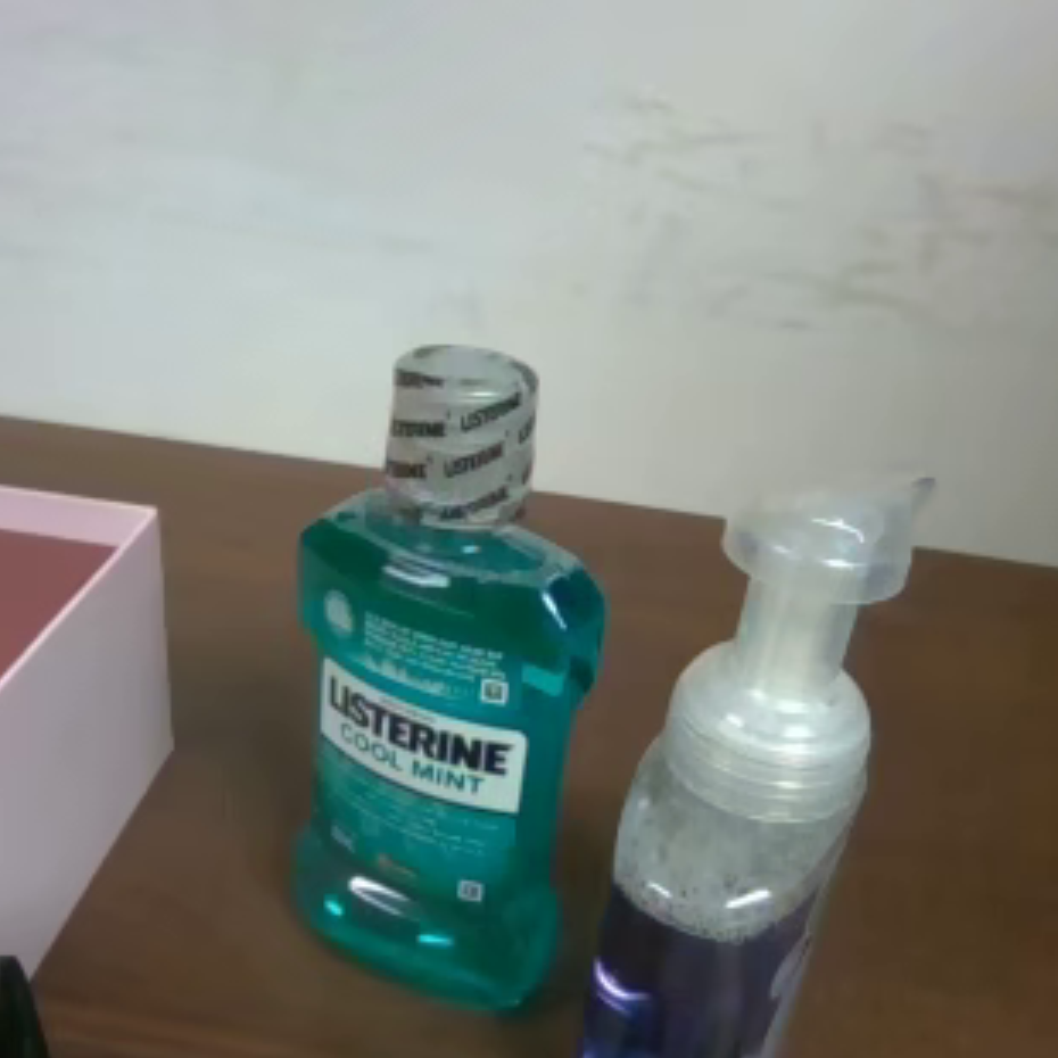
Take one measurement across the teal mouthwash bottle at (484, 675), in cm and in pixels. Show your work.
Real span ≈ 6.8 cm
Endpoints: (319, 672), (592, 678)
Apparent span = √((592 − 319)² + (678 − 672)²) = 273 px
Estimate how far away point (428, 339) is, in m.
0.59
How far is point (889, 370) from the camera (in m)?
0.58
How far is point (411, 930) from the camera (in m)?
0.30
